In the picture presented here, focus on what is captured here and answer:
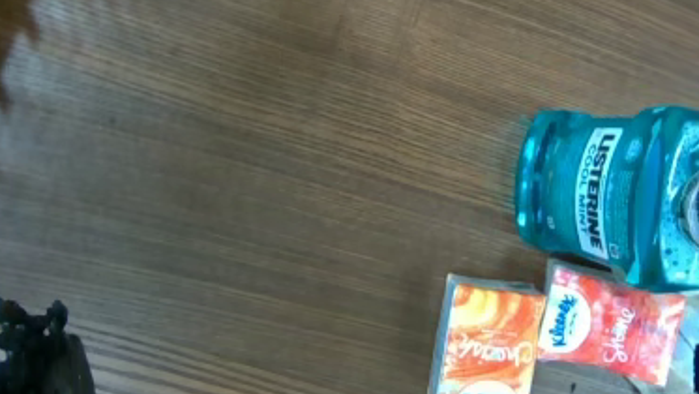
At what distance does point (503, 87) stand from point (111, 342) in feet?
0.823

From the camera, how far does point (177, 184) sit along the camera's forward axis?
1.065 ft

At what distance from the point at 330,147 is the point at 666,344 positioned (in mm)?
209

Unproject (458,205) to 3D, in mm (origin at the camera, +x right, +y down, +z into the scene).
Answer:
(62, 4, 343)

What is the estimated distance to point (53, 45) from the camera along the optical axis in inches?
12.21

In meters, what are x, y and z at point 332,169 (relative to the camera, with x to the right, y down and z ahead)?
(-0.008, -0.015, 0.333)

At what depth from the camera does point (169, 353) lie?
1.096 feet

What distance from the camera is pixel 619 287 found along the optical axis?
12.65 inches

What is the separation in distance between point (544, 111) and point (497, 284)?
10.0 cm

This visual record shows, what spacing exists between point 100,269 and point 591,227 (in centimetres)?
24.3

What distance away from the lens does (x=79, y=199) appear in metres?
0.320

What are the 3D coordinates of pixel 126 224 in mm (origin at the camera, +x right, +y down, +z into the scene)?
(-113, 13, 324)

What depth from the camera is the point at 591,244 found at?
0.269 metres

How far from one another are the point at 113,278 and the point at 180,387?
68mm

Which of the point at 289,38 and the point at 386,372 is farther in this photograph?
the point at 386,372

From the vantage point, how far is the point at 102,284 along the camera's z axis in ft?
1.069

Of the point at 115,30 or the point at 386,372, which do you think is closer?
the point at 115,30

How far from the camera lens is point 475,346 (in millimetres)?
322

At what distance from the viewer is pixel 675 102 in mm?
353

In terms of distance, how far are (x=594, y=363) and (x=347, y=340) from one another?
13.5 cm

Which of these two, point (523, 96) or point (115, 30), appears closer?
point (115, 30)
